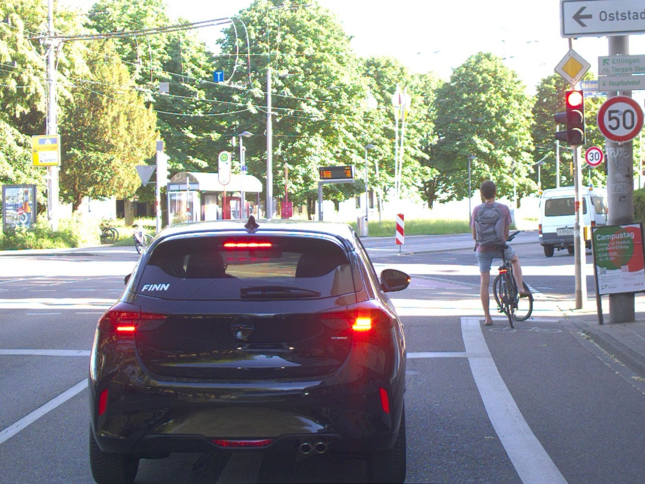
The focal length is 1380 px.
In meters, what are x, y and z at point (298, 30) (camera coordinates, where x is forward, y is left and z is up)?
(74.50, 1.30, 11.31)

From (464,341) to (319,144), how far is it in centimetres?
5994

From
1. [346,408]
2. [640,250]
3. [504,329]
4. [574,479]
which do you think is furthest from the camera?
[640,250]

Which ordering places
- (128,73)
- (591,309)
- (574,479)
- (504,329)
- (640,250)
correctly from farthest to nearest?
(128,73) > (640,250) > (591,309) > (504,329) > (574,479)

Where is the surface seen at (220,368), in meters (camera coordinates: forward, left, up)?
(6.98, 0.52, -0.63)

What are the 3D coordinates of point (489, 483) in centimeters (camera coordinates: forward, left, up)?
(778, -94, -135)

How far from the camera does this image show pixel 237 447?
689 centimetres

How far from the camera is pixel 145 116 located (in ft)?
210

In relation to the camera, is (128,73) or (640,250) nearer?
(640,250)

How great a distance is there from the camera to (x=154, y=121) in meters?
63.7

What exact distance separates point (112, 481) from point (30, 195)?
50316 millimetres

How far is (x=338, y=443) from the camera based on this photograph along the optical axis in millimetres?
6889

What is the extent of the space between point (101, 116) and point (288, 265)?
189ft

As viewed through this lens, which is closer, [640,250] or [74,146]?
[640,250]

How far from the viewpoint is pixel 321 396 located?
6.89m

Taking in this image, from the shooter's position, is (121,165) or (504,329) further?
(121,165)

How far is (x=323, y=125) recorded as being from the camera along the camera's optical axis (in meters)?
77.8

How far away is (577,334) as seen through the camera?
55.2 feet

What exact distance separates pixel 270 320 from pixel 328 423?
0.59 metres

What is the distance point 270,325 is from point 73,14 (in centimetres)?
5607

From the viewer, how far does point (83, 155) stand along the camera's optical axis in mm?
63096

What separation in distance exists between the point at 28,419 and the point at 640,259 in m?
29.3

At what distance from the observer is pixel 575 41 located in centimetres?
2049
